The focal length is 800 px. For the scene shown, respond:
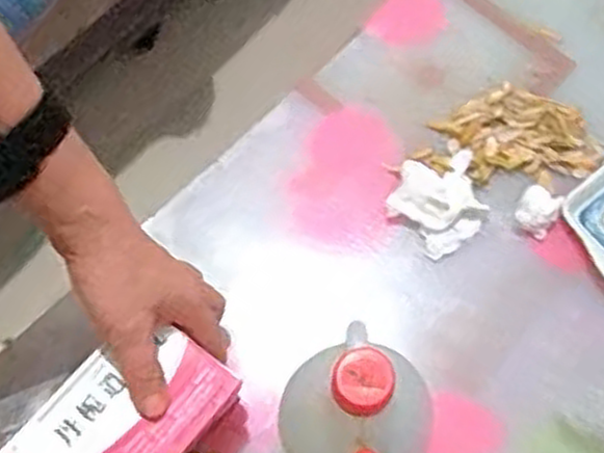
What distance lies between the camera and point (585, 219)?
61.4cm

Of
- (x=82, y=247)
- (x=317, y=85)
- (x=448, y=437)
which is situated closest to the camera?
(x=82, y=247)

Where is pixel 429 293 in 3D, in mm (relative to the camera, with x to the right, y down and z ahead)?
(96, 50, 598)

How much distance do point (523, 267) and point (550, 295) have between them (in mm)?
30

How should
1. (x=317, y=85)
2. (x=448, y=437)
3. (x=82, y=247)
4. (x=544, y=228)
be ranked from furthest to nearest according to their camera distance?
(x=317, y=85)
(x=544, y=228)
(x=448, y=437)
(x=82, y=247)

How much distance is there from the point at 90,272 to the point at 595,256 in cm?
36.9

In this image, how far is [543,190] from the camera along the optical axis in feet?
1.991

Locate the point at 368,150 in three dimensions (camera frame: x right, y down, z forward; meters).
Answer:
(0.054, -0.062, 0.646)

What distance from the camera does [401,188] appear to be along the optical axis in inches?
24.59

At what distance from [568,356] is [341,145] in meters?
0.241

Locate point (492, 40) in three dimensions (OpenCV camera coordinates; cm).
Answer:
(16.5, -16.2, 68.6)

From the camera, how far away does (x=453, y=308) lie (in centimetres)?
59.3

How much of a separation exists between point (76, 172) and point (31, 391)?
0.698 ft

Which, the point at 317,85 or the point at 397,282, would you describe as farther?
the point at 317,85

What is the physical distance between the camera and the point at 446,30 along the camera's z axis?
27.06 inches

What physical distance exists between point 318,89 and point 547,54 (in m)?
0.202

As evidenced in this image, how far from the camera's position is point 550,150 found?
0.634 metres

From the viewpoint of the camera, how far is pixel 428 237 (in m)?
0.612

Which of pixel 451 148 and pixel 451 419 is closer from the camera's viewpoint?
pixel 451 419

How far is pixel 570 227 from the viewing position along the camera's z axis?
1.994 feet

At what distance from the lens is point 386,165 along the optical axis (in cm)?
64.0

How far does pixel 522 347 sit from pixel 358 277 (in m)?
0.132
